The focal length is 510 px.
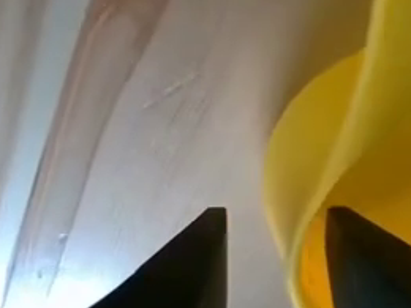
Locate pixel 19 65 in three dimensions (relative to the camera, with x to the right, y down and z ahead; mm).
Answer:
(-39, -19, 111)

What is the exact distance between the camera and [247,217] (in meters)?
0.146

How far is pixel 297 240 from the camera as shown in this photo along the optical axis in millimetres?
119

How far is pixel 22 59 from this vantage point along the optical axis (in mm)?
110

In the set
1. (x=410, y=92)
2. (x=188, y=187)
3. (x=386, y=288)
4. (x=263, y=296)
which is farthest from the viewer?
(x=263, y=296)

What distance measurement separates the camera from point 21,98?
0.115 meters

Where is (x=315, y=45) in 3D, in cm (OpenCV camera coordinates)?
(2.7, -2.6, 12.1)

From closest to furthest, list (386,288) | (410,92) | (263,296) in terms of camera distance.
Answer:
(386,288) < (410,92) < (263,296)

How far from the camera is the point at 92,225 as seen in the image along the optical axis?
0.137 metres

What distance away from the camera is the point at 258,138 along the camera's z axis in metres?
0.133

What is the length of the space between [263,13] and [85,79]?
1.67 inches

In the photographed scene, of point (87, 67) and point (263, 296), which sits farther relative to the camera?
point (263, 296)

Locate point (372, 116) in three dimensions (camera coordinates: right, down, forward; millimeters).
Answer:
(37, -8, 111)

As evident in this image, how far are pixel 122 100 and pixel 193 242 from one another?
0.046 metres

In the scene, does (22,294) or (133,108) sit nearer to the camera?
(133,108)

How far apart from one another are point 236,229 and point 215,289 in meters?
0.067

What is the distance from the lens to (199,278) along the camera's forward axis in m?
0.073

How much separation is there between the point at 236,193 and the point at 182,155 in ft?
0.067

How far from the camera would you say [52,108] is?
4.63 inches

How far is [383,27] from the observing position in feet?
0.346

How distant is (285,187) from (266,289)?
0.051 m

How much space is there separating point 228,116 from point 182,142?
0.013 metres

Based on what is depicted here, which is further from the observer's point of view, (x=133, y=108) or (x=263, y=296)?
(x=263, y=296)
